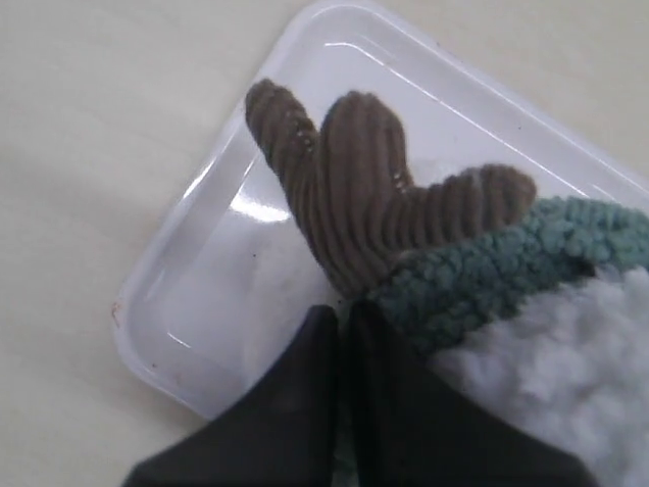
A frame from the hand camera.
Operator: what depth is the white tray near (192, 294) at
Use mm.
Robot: 231 mm from the camera.
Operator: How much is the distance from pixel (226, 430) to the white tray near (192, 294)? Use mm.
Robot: Just about 171 mm.
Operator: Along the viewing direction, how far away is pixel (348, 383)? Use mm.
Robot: Depth: 116 mm.
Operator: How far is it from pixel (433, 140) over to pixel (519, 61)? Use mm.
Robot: About 59 mm.
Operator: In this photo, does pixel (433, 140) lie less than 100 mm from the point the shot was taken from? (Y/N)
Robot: N
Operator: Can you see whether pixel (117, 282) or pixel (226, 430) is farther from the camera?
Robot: Pixel (117, 282) is the farther one.
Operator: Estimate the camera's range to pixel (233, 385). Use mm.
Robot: That's 234 mm.
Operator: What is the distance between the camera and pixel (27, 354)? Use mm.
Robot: The camera is 225 mm from pixel (27, 354).
